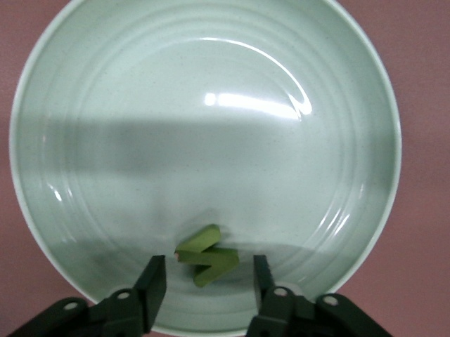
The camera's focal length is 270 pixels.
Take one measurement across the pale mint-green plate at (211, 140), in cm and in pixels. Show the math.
Real size ~ 19.4 cm
Opposite edges: (12, 168), (399, 168)
Size in pixels = 399 - 12 = 387 px
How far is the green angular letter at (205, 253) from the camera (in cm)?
16.2
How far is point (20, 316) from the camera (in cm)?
17.7
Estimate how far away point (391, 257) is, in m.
0.17
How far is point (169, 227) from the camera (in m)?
0.16
